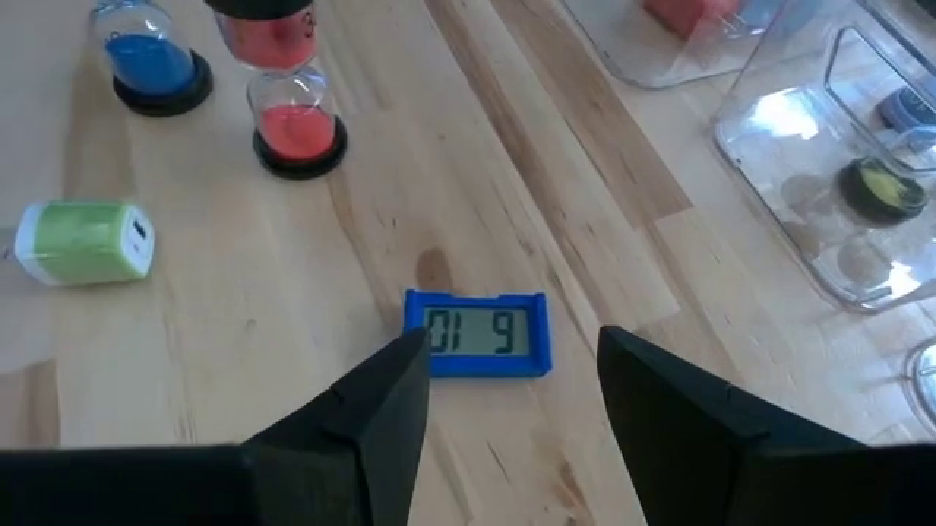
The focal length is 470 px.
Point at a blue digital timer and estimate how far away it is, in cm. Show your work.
Pixel: (477, 333)
Edge pixels: (477, 298), (477, 377)
Size in the image = 377 - 298 = 79 px
Actual size ~ 3.4 cm
Depth = focal length * actual size / size in the image = 470 * 3.4 / 79 = 20.2 cm
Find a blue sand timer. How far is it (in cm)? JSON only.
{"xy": [151, 59], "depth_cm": 22.4}
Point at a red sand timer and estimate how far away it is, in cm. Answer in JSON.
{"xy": [290, 103], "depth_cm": 21.0}
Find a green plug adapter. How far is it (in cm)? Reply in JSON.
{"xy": [85, 243], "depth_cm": 18.0}
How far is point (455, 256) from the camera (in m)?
0.231
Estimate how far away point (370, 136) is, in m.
0.256
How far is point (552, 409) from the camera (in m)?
0.204
